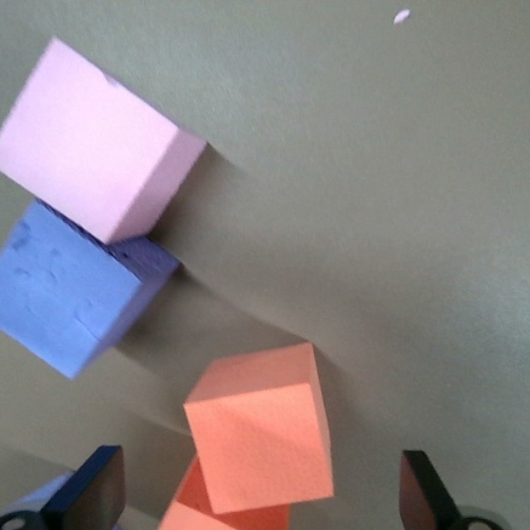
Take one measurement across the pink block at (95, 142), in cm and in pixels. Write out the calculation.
Real size ~ 5.9 cm
Opposite edges: (52, 205), (130, 93)
Size in pixels = sqrt((130 - 52)**2 + (205 - 93)**2) = 136 px
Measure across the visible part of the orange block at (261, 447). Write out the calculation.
Real size ~ 7.9 cm
Opposite edges: (244, 355), (272, 504)
Size in pixels = sqrt((272 - 244)**2 + (504 - 355)**2) = 152 px
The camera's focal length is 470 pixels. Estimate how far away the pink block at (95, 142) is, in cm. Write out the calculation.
Depth = focal length * real size / size in pixels = 470 * 5.9 / 136 = 20.4 cm
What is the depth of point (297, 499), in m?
0.226
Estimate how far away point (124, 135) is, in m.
0.196
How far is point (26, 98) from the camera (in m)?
0.194
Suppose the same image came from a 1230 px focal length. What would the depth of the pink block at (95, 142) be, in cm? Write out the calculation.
Depth = focal length * real size / size in pixels = 1230 * 5.9 / 136 = 53.4 cm
